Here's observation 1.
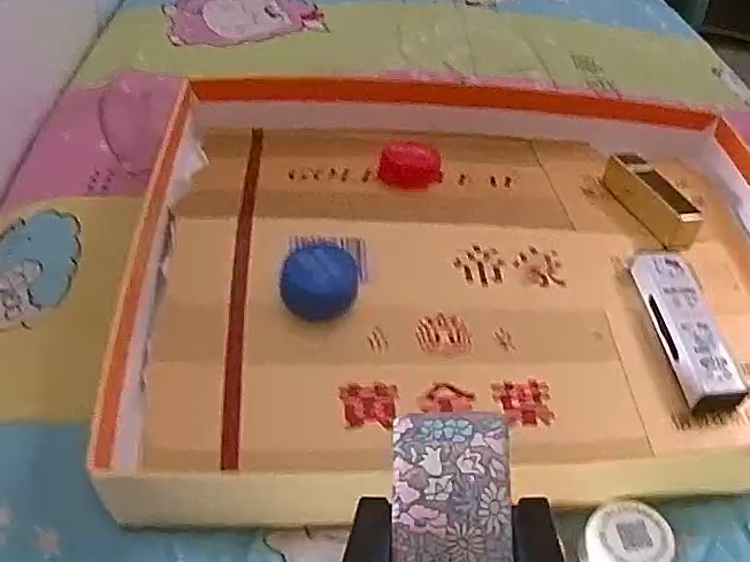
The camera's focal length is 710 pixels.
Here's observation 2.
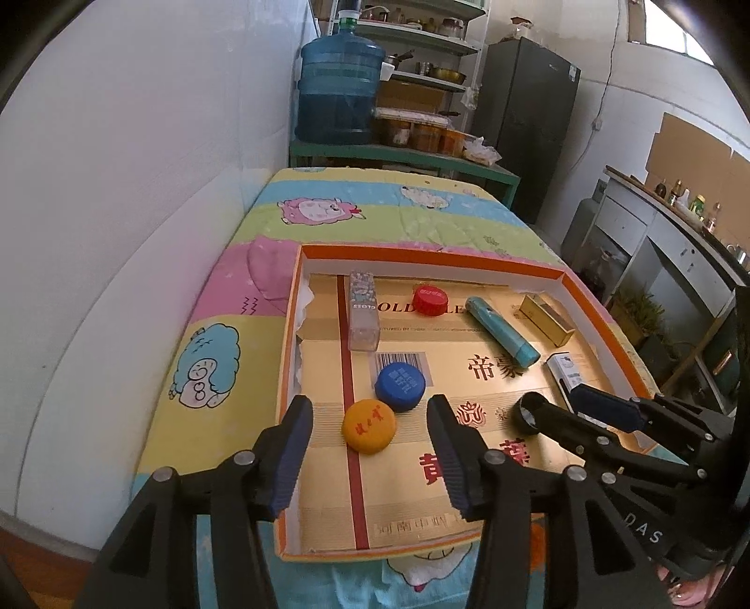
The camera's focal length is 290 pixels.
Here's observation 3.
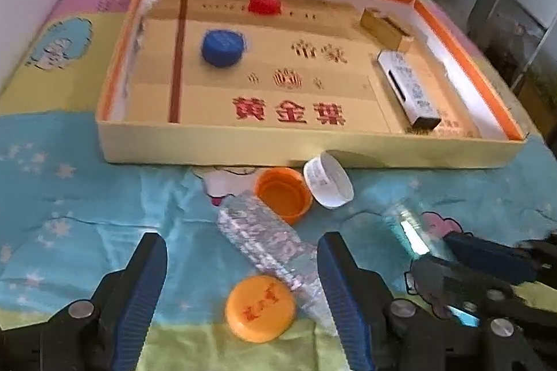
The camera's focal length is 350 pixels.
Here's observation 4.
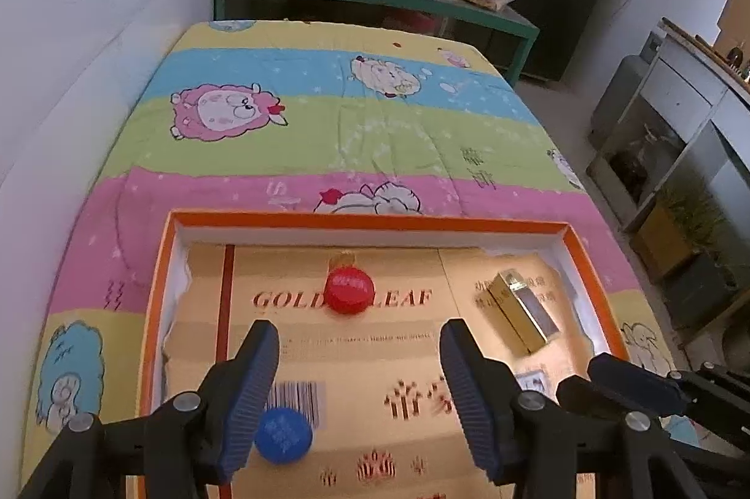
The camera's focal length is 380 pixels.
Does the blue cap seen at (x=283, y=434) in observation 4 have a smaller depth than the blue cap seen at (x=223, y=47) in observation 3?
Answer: Yes.
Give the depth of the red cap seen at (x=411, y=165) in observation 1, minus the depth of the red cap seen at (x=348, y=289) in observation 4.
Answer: 0.101 m.
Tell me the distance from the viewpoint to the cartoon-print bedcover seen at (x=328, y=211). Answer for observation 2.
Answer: Around 0.383 m.
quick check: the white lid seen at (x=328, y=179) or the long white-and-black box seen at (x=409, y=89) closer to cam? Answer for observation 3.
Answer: The white lid.
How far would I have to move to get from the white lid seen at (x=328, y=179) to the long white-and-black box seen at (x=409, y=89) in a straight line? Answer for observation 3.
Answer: Around 0.134 m.
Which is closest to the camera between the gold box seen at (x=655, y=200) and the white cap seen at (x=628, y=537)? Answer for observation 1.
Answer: The white cap.
